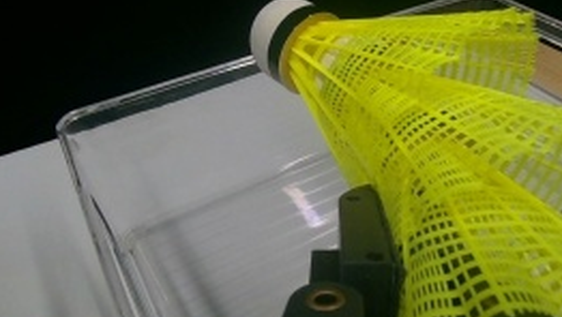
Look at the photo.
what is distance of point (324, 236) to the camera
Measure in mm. 247 mm
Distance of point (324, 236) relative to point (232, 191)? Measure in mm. 65 mm
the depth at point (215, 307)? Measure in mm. 220 mm
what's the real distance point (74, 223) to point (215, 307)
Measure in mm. 103 mm
